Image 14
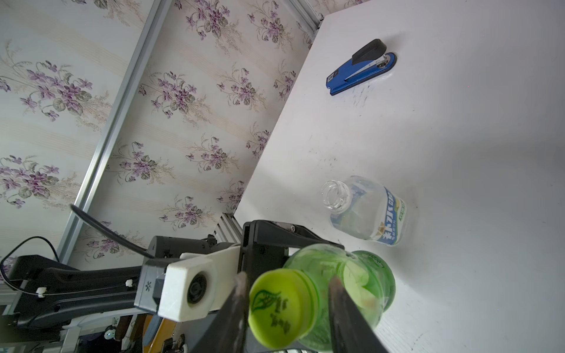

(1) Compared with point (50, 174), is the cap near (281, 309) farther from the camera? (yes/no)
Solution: No
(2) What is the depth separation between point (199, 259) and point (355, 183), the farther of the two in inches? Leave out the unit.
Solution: 2.8
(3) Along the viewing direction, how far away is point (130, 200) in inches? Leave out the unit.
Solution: 23.1
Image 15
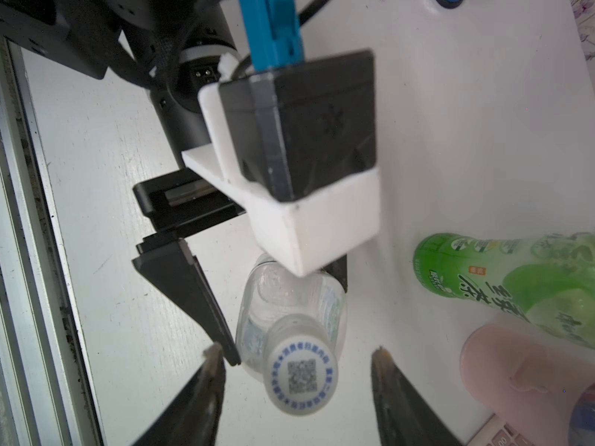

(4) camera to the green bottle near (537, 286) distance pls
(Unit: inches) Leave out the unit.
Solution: 6.5
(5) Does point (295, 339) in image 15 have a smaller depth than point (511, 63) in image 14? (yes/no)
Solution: Yes
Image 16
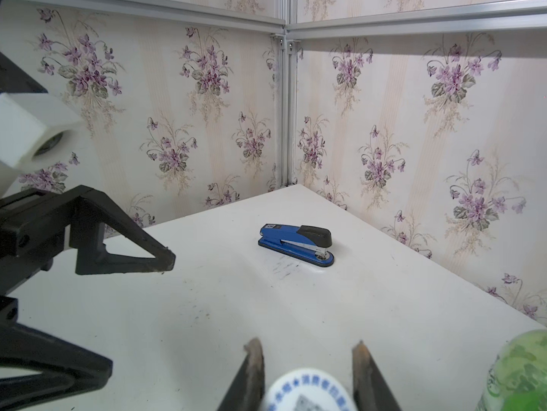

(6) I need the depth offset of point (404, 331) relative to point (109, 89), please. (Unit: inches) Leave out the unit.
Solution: -8.6
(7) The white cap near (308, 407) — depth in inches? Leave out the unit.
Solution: 2.6
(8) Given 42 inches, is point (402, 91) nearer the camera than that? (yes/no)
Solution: Yes
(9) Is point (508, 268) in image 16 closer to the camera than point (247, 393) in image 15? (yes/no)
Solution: No
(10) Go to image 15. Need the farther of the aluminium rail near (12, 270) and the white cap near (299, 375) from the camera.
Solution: aluminium rail
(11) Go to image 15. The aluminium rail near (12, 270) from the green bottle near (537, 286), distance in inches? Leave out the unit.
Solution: 18.8
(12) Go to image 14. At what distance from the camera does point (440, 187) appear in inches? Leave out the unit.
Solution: 11.7
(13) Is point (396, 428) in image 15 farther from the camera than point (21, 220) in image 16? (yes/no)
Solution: No
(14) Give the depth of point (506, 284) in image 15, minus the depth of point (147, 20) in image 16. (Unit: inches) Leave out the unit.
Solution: -14.3
